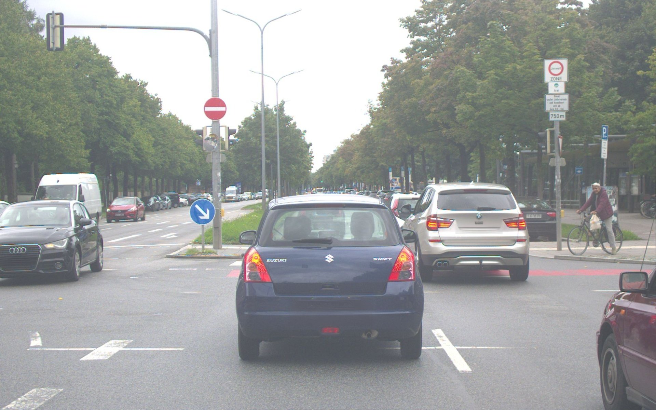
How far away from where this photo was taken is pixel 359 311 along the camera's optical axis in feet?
31.6

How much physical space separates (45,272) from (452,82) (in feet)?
116

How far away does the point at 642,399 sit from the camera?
7.32 m

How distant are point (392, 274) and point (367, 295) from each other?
266mm

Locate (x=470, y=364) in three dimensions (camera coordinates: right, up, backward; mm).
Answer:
(1296, -1456, -10485)

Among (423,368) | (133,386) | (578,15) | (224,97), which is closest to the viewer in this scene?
(133,386)

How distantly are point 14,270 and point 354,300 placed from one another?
36.0ft

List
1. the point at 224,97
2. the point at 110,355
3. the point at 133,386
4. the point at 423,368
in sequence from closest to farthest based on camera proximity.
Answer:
the point at 133,386, the point at 423,368, the point at 110,355, the point at 224,97

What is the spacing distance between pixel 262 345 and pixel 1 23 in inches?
2078

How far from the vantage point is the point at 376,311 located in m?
9.67

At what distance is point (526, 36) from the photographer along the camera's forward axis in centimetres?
4785

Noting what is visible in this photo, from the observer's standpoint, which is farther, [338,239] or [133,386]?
[338,239]

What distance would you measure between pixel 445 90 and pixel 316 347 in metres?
43.5

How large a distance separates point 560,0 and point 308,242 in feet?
114

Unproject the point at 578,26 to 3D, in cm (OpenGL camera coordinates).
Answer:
(930, 637, -4308)

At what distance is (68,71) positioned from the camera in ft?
241

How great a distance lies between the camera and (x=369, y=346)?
9.75 m

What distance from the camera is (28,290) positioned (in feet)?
62.8

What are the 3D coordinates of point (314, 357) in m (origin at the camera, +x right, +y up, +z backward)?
(-0.10, -1.36, -10.23)

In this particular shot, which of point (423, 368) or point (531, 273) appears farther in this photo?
point (531, 273)

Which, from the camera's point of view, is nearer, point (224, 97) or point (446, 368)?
point (446, 368)

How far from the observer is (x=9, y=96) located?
5721cm

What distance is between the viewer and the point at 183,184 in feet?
88.3
